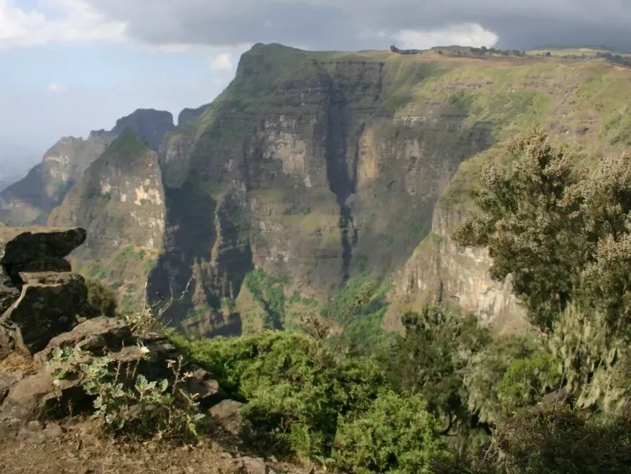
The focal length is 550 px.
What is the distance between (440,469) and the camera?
9.58 metres

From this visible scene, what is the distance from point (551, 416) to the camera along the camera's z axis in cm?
1033

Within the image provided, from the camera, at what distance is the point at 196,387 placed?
1105 cm

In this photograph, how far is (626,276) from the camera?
15.9m

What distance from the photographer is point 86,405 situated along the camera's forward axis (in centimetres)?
929

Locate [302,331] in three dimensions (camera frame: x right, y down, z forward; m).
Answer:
(-0.41, 2.82, 16.51)

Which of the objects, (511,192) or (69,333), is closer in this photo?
(69,333)

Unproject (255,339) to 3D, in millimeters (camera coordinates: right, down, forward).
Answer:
(-1544, 2588, 14038)

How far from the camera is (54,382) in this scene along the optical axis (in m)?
9.08

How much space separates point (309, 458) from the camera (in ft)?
34.3

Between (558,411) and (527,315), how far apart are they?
1047cm

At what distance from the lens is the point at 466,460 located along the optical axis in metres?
11.4

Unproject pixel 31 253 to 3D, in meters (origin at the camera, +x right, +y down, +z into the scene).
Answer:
(-7.57, 0.43, 14.54)

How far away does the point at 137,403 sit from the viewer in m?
9.38

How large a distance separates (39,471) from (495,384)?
14653 millimetres

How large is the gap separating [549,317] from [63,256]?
630 inches

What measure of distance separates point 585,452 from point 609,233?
992cm

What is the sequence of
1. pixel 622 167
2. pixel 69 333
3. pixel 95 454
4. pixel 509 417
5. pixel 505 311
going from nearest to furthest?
pixel 95 454, pixel 69 333, pixel 509 417, pixel 622 167, pixel 505 311

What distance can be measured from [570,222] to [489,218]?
9.22 feet

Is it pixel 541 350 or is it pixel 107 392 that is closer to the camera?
pixel 107 392

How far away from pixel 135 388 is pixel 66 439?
1.26 m

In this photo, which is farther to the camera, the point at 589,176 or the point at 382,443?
the point at 589,176

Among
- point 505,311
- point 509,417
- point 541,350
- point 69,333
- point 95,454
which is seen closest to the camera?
point 95,454
